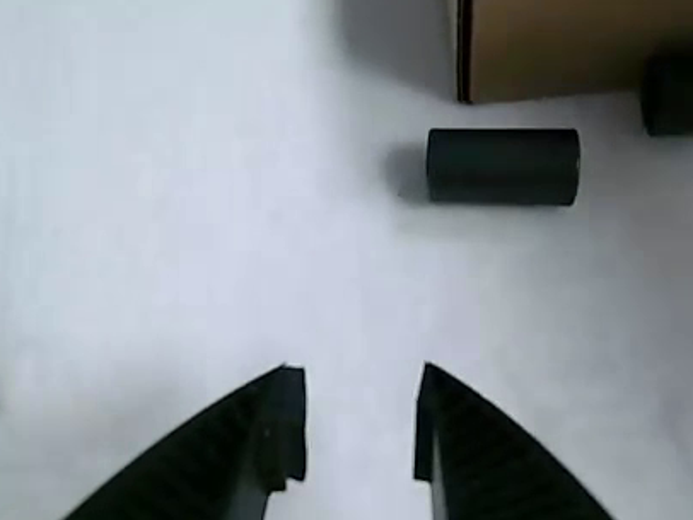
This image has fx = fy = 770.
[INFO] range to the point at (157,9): 22.9 centimeters
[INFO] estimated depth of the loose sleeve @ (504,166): 17.9 centimeters
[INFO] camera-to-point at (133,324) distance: 18.5 centimeters
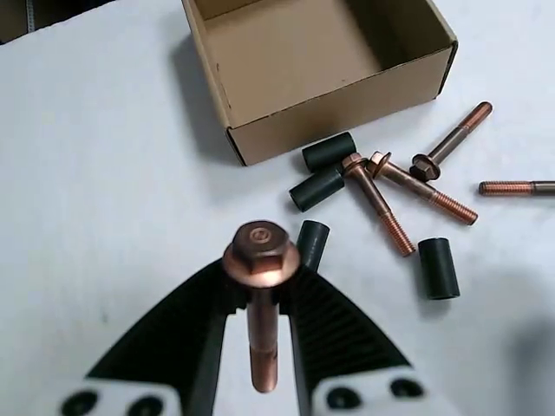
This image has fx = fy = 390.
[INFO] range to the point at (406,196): 26.5 centimeters
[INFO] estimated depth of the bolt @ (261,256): 11.3 centimeters
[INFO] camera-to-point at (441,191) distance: 26.3 centimeters
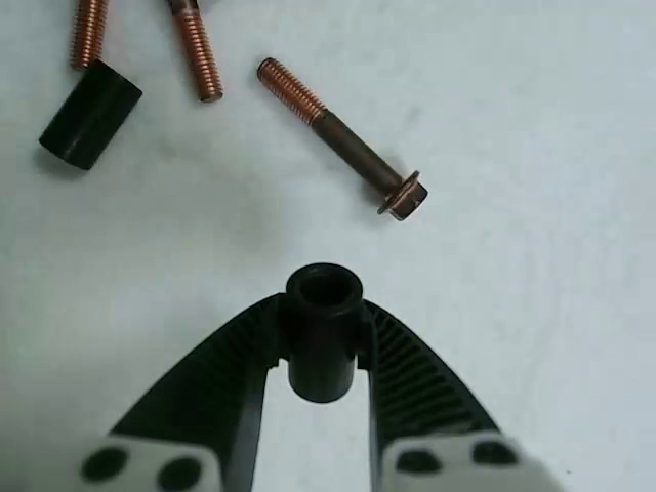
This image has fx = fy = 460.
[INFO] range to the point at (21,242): 16.3 centimeters
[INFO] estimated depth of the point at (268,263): 17.0 centimeters
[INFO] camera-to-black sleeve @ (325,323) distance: 11.8 centimeters
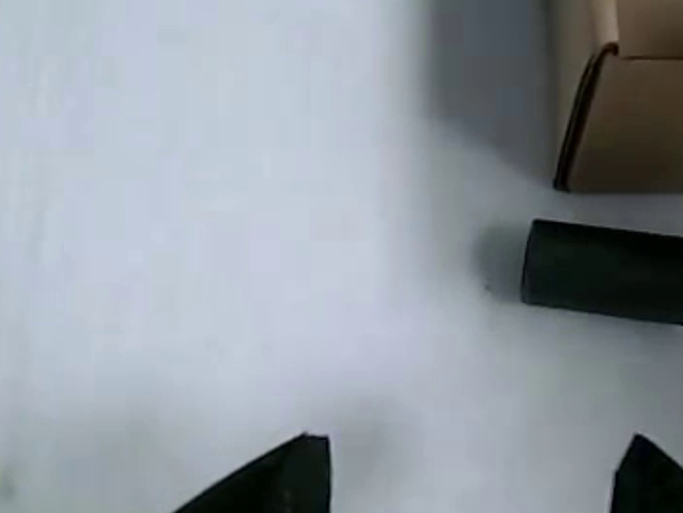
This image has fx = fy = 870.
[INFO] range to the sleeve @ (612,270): 17.6 centimeters
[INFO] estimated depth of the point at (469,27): 22.1 centimeters
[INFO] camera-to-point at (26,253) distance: 20.3 centimeters
